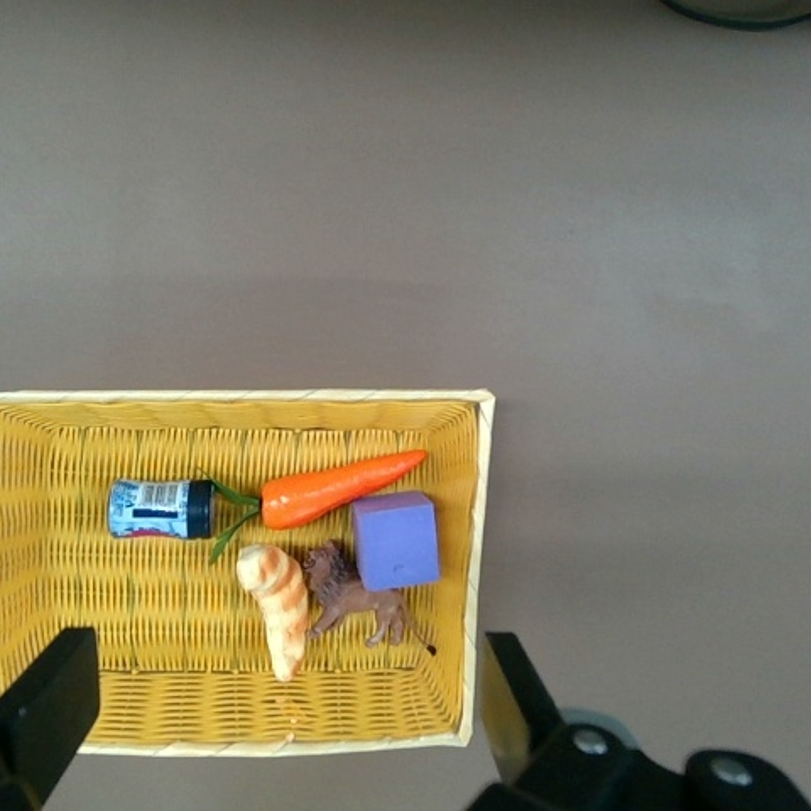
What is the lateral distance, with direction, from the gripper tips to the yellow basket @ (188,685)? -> left by 0.116 meters
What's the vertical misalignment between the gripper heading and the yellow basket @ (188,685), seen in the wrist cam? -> down by 0.222 meters
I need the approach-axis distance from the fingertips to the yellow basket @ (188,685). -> approximately 0.372 meters
